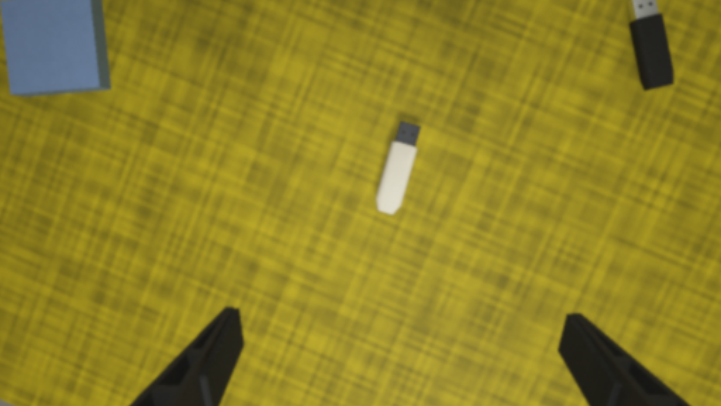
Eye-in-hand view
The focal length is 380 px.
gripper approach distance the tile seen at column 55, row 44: 13 centimeters
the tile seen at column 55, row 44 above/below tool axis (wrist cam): Up: 8 centimeters
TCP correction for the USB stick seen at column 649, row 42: Right: 14 centimeters; up: 8 centimeters
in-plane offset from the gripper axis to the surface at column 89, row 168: Left: 18 centimeters; up: 1 centimeter
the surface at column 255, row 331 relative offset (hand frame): Left: 8 centimeters; down: 8 centimeters; forward: 8 centimeters
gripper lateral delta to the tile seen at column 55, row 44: Left: 19 centimeters
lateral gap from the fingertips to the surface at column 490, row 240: Right: 6 centimeters
